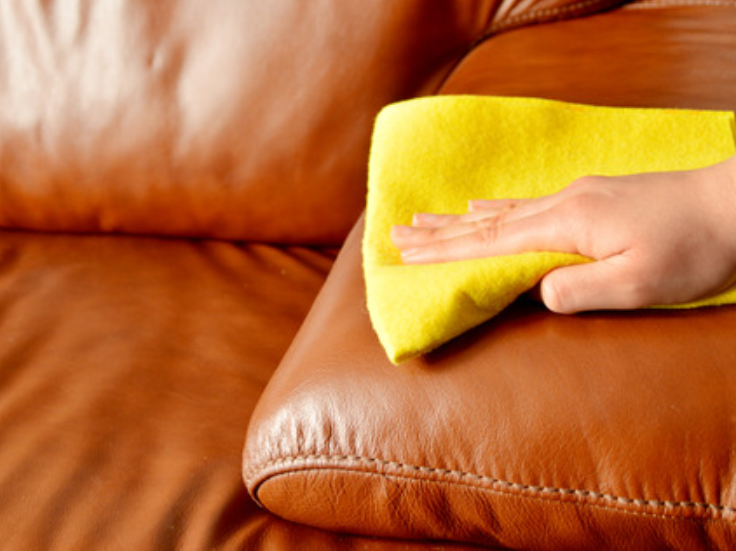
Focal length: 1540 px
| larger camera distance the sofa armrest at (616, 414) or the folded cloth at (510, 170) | The folded cloth. |
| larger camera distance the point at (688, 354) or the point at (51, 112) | The point at (51, 112). |
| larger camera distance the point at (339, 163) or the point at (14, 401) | The point at (339, 163). |
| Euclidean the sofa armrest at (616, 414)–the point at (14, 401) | 32cm. |
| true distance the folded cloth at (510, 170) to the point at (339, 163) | 20cm. |
